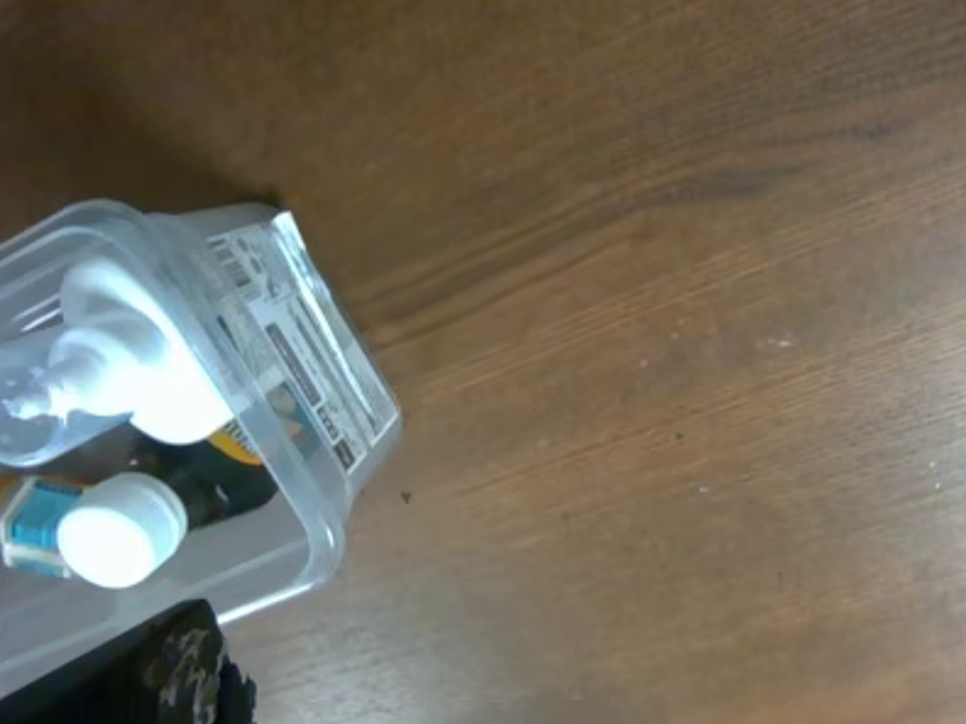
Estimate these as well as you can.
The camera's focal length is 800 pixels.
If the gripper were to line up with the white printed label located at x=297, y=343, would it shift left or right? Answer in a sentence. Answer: That's left.
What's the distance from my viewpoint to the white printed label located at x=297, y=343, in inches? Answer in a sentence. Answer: Its depth is about 10.9 in.
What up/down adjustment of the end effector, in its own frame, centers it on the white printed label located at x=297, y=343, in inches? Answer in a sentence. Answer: Move the gripper 1.6 in down.
